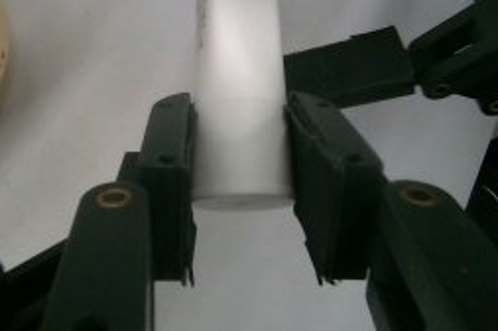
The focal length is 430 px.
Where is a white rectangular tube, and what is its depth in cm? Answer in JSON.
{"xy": [243, 162], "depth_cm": 8.0}
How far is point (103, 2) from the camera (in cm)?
20.5
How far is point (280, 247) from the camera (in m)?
0.186
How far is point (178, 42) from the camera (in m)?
0.207
